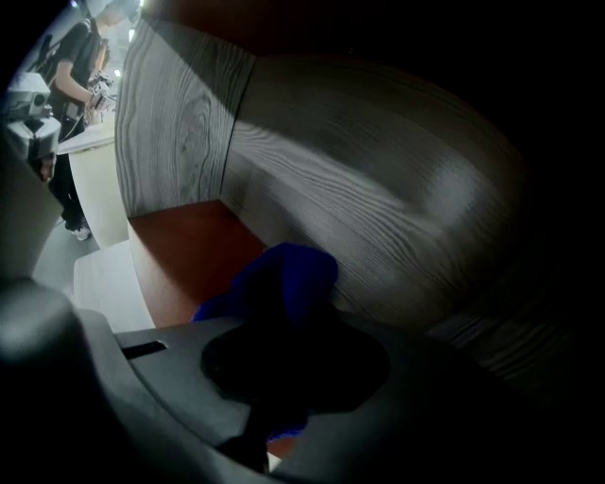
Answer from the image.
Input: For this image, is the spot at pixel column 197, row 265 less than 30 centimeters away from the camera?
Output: yes
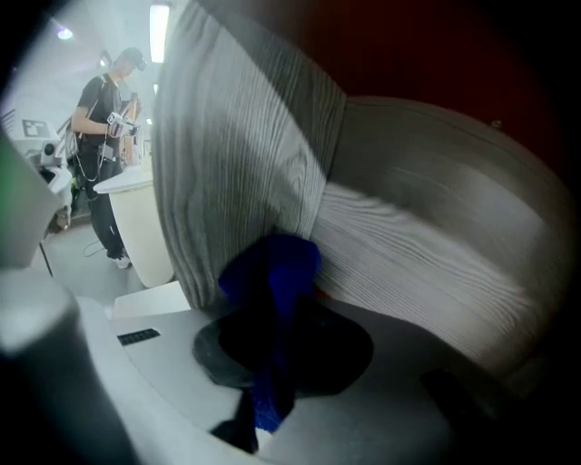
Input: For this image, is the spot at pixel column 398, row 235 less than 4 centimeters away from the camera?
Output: no
